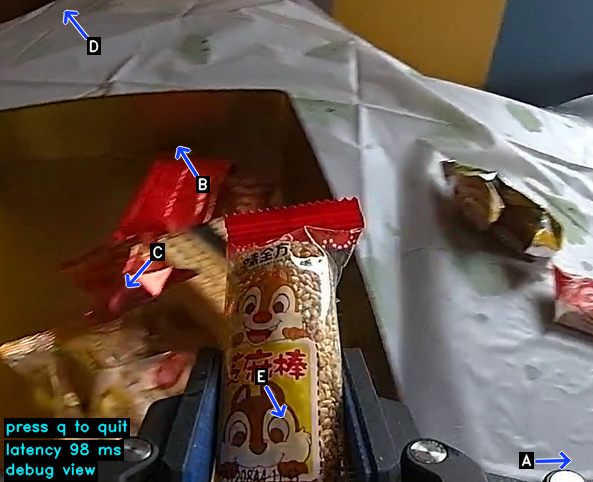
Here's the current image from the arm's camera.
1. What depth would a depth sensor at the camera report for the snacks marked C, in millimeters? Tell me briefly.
Somewhere near 202 millimetres.
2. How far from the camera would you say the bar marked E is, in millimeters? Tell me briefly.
92 millimetres from the camera.
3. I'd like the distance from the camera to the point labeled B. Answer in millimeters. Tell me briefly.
The camera is 355 millimetres from the point labeled B.
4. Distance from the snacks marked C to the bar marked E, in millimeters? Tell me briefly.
About 133 millimetres, straight-line.
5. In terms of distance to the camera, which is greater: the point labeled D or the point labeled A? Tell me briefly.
The point labeled D, I'd say.
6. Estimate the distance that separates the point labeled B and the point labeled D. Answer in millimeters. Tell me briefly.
439 millimetres
